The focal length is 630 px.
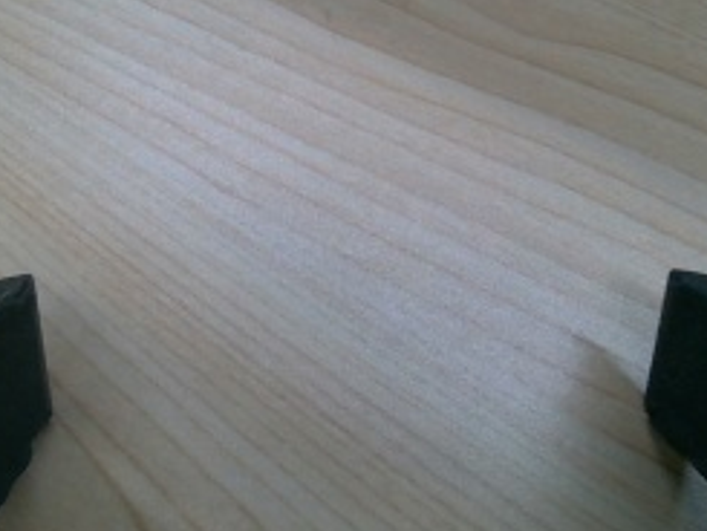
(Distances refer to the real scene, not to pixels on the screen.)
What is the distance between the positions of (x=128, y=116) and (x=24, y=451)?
0.217ft

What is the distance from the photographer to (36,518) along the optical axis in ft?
0.284

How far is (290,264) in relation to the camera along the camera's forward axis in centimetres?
10.7

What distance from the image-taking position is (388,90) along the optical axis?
4.96 inches

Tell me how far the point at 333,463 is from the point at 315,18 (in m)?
0.091

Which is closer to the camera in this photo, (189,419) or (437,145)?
(189,419)

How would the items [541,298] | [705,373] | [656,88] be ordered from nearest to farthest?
[705,373], [541,298], [656,88]

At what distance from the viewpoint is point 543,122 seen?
12.6cm

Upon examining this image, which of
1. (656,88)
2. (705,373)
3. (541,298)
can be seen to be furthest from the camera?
(656,88)

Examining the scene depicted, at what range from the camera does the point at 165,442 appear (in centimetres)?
9.3

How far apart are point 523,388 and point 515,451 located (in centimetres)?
1.0

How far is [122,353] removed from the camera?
3.86 inches

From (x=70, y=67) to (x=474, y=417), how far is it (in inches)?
4.02

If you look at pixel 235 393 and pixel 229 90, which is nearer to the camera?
pixel 235 393

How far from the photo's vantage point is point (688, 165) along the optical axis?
12.4cm

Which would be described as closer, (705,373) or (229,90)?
(705,373)

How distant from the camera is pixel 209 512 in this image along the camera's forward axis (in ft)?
0.293

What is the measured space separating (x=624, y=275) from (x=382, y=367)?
46mm

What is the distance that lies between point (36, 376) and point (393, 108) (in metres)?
0.081

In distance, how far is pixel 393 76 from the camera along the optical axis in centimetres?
12.7

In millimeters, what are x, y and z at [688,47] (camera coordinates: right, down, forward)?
(70, -46, 137)

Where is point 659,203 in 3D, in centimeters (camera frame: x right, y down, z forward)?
(5.5, -1.1, 11.9)

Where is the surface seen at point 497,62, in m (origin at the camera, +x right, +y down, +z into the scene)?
(0.029, -0.042, 0.131)
